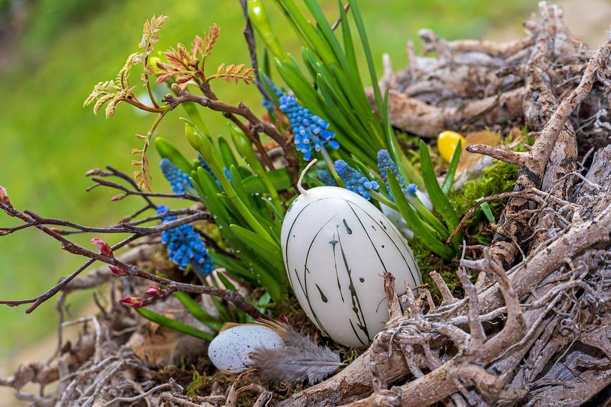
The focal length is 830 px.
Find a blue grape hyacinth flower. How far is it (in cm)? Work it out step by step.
Location: (185, 245)
Opposite edges: (157, 206), (206, 273)
Size in the image = √((206 − 157)² + (273 − 206)²) = 83 px
Actual size ≈ 5.0 cm
Distance from the camera = focal length × actual size ÷ size in the image = 830 × 5.0 ÷ 83 = 50.0 cm
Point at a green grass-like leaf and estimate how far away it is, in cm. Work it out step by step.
Location: (437, 192)
Opposite edges: (420, 141), (457, 240)
Size in the image = √((457 − 420)² + (240 − 141)²) = 106 px
Actual size ≈ 6.1 cm
Distance from the camera = focal length × actual size ÷ size in the image = 830 × 6.1 ÷ 106 = 47.8 cm
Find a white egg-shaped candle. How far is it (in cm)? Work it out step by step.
Location: (343, 262)
Opposite edges: (320, 186), (370, 342)
Size in the image = √((370 − 320)² + (342 − 186)²) = 164 px
Actual size ≈ 8.7 cm
Distance from the camera = focal length × actual size ÷ size in the image = 830 × 8.7 ÷ 164 = 44.0 cm
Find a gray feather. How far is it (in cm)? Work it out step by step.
Location: (295, 359)
Opposite edges: (251, 361), (343, 363)
Size in the image = √((343 − 251)² + (363 − 361)²) = 92 px
Actual size ≈ 5.1 cm
Distance from the camera = focal length × actual size ÷ size in the image = 830 × 5.1 ÷ 92 = 46.0 cm
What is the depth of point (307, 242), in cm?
43.3
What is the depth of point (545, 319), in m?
0.394
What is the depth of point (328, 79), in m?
0.498
